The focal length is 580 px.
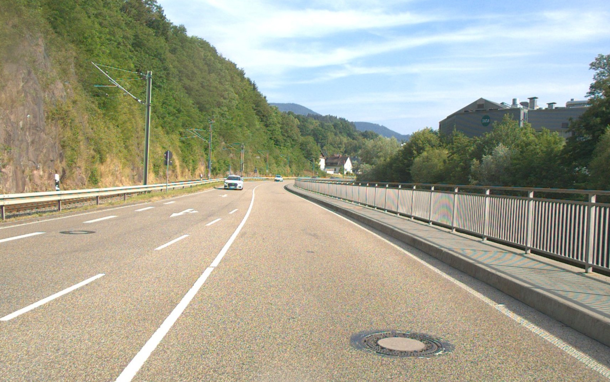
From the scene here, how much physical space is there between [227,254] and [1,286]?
4118 millimetres

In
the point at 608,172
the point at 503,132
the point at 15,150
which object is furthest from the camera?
the point at 503,132

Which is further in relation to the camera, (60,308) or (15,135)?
(15,135)

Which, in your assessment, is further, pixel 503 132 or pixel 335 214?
pixel 503 132

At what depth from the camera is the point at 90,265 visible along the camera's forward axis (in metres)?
9.13

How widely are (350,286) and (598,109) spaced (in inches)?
2158

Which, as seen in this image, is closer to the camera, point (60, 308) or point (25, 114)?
point (60, 308)

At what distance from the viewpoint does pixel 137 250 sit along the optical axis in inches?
431

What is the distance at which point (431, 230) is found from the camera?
14.0m

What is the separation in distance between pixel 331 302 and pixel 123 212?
49.6ft

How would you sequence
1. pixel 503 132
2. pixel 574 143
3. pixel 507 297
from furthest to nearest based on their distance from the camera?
pixel 503 132 → pixel 574 143 → pixel 507 297

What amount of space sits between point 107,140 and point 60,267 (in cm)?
4578

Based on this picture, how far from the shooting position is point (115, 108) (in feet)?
182

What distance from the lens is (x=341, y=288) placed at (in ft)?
25.4

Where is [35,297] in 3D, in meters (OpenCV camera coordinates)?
(-3.18, 1.19, 6.78)

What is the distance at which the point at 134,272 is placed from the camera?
862cm

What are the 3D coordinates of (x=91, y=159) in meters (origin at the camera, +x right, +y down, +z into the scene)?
(-17.70, -2.45, 47.60)

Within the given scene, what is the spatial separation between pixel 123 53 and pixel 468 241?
74.0 metres

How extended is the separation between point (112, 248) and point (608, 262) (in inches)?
341

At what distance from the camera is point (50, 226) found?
15094 millimetres

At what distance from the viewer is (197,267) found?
30.3 ft

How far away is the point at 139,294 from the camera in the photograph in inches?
280

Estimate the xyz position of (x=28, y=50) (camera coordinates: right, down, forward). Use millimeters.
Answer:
(-18356, -8887, 38007)
